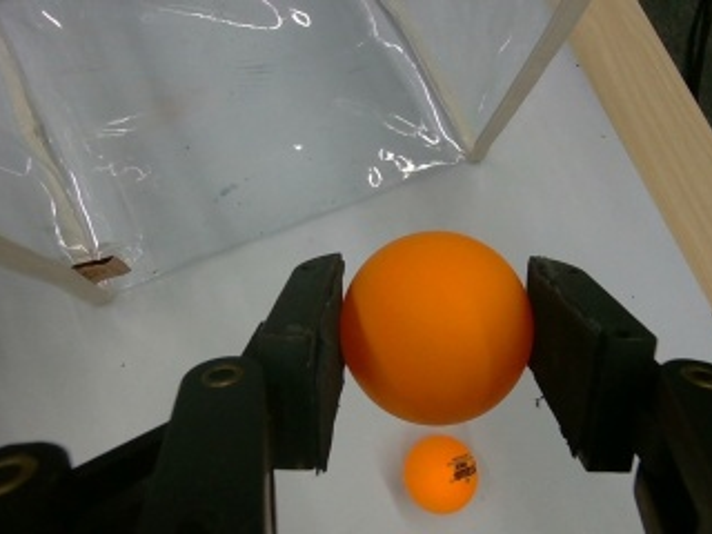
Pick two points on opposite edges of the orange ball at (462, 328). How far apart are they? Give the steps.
Real size ≈ 3.5 cm
Endpoints: (341, 328), (532, 328)
Apparent size = 532 − 341 = 191 px
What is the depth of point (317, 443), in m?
0.072
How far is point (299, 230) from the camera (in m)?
0.294
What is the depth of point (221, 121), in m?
0.301
